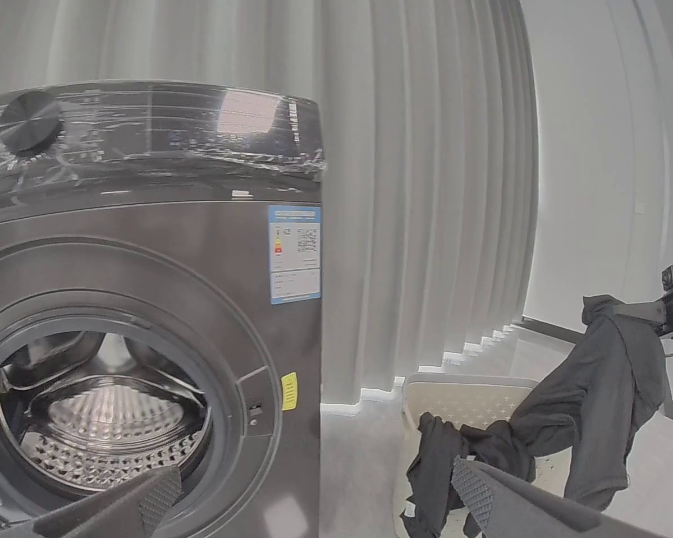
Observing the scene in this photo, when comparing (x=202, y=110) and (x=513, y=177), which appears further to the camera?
(x=513, y=177)

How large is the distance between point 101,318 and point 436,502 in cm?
52.0

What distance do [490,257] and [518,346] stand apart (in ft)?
2.277

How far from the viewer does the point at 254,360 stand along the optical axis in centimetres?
32.3

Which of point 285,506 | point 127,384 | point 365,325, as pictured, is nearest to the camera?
point 285,506

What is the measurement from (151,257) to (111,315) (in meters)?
0.070

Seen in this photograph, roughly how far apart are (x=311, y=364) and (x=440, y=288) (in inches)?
43.49

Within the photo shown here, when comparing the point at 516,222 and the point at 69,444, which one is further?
the point at 516,222

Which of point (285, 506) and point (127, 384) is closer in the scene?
point (285, 506)

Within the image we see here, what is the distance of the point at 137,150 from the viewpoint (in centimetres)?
21.9

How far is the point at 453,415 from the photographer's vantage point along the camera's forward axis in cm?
67.0

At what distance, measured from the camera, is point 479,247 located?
146.6 cm

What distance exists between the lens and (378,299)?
110.6 centimetres

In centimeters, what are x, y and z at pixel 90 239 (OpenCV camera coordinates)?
(-21.7, -3.5, 21.1)

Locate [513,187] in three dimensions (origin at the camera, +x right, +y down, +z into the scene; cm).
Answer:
(110.1, -53.6, 168.7)

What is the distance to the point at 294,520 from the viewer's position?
1.278 feet

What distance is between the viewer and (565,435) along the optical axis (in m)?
0.399

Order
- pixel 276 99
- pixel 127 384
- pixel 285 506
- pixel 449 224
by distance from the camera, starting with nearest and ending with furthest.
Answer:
pixel 276 99 < pixel 285 506 < pixel 127 384 < pixel 449 224

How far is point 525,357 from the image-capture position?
159.3 cm

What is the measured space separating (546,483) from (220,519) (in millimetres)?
638

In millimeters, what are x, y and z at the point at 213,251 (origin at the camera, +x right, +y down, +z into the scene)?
(-122, -20, 279)

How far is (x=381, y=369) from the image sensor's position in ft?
3.767

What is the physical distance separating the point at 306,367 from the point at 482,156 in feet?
4.826
